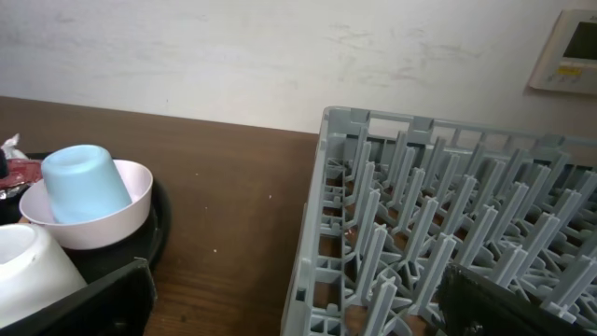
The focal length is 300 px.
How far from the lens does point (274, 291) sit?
289mm

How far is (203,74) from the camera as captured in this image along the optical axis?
591mm

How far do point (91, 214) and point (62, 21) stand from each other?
501 mm

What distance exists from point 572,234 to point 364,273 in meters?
0.312

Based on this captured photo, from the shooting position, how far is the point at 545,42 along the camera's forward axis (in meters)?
0.485

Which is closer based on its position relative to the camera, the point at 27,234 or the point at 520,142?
the point at 27,234

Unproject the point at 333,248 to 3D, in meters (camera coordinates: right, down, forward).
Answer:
(0.041, 0.090, 0.333)

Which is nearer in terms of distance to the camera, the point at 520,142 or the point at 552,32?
the point at 520,142

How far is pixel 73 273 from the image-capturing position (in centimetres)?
23.4

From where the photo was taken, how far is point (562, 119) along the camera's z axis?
0.541 meters

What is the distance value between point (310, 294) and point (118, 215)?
8.29 inches

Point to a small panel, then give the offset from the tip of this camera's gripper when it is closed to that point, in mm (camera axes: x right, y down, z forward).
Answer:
[569, 47], offset (432, -224, 379)

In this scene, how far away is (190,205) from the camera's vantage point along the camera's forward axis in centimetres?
39.2

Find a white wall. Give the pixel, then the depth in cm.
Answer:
(233, 56), 56.7 cm

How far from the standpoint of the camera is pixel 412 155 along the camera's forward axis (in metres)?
0.423

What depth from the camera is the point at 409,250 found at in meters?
0.306

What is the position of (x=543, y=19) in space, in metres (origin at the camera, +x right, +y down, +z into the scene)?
(0.389, -0.232, 0.471)

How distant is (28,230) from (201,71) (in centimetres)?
44.0

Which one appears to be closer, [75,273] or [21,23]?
[75,273]
